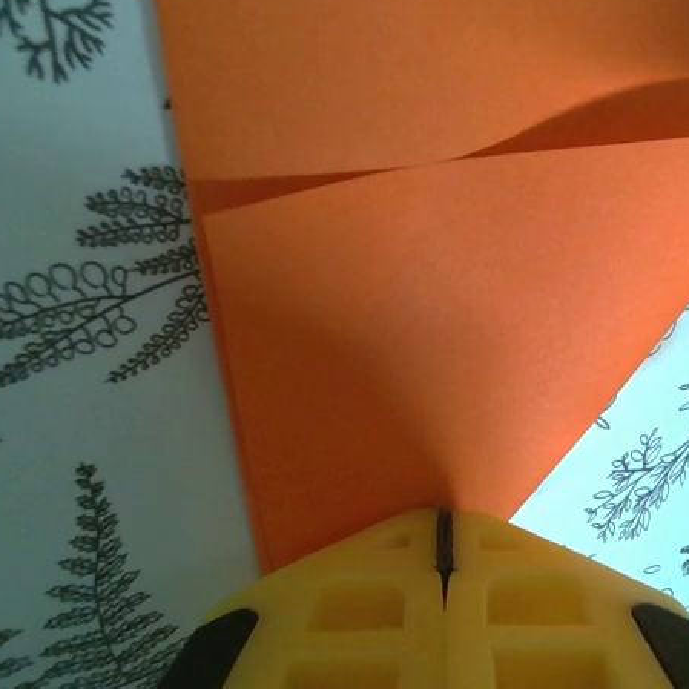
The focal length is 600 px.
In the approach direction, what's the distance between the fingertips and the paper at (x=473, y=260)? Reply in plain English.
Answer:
Depth-wise, along the approach, the paper at (x=473, y=260) lies in front of the fingers by 0.006 meters.
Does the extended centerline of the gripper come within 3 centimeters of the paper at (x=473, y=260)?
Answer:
no
